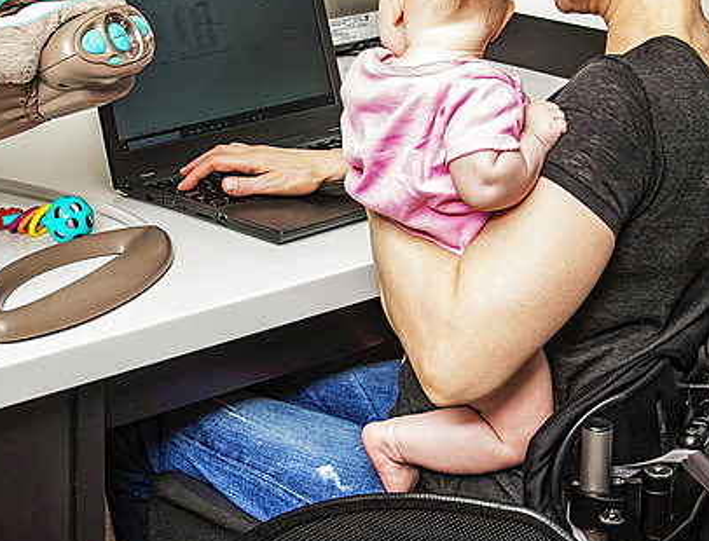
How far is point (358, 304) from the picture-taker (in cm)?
180

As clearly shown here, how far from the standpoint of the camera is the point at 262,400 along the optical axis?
1778 mm

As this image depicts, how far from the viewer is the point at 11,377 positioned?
146 centimetres

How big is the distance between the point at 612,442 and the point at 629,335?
12 cm

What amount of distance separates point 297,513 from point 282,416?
0.64 ft

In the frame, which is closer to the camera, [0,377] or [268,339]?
[0,377]

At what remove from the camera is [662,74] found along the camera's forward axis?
5.16 ft

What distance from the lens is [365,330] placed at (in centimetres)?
183

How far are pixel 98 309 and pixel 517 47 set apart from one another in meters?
1.23

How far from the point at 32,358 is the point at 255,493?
306 mm

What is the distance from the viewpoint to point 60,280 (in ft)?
5.34

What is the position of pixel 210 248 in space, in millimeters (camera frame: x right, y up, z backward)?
(-141, 21, -1753)

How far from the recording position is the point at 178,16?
193 cm

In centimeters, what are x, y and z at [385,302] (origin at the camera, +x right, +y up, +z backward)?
(3, -3, -165)

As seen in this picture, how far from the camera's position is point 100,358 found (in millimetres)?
1521

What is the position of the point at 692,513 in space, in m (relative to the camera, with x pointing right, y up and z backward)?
(0.30, -0.22, -1.60)

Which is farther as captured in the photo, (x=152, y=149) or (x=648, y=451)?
(x=152, y=149)

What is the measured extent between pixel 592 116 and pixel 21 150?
0.81m

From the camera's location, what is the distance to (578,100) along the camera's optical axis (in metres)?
1.55

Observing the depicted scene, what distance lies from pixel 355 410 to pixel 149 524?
25 centimetres
